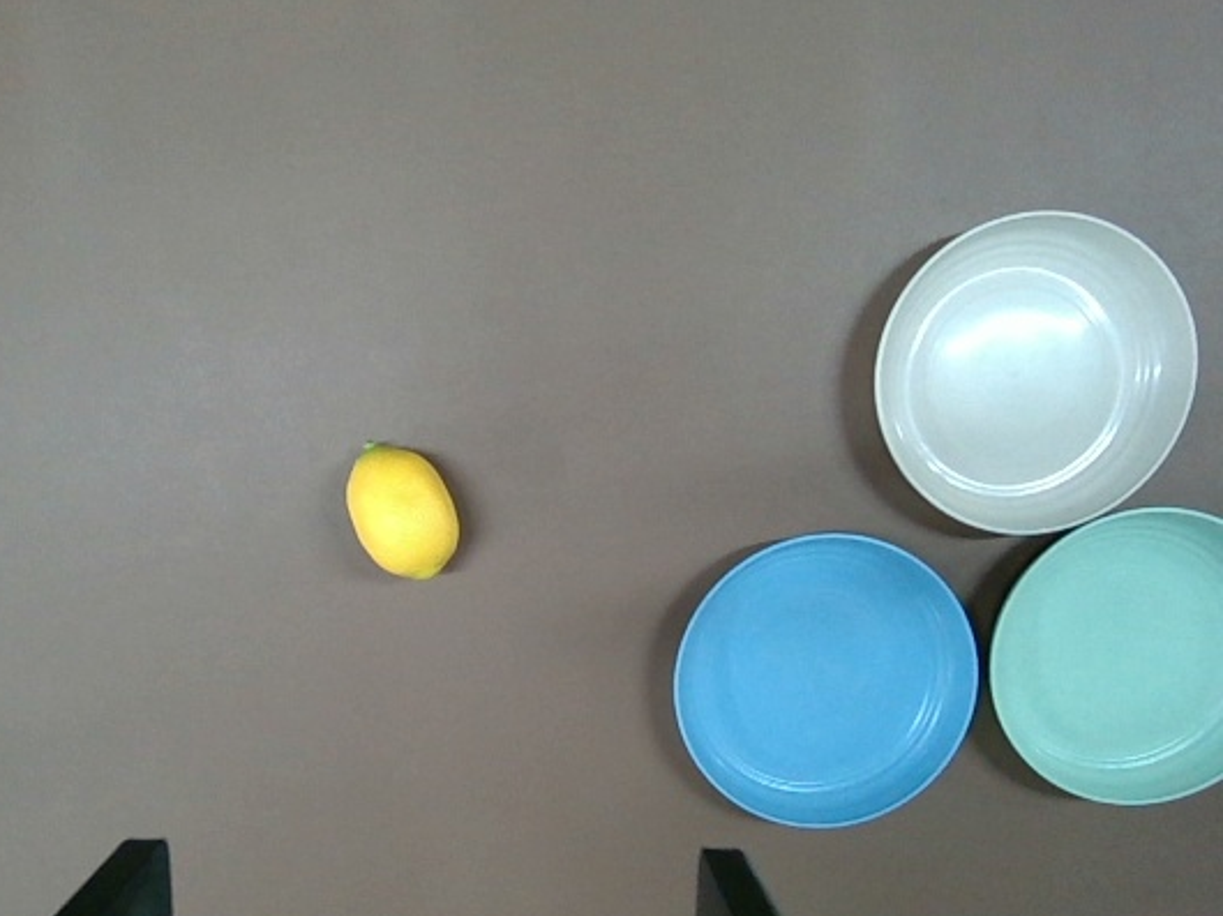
**Real-world size check: the blue plate @ x=824, y=672 or the lemon, which is smaller?**
lemon

**Which way along the image's horizontal axis does the lemon need to go to meet the blue plate @ x=824, y=672? Reply with left or right.**
right

**Taking the mint green plate @ x=1108, y=642 as reference, does the lemon lie to the right or left of it in the picture?**
left

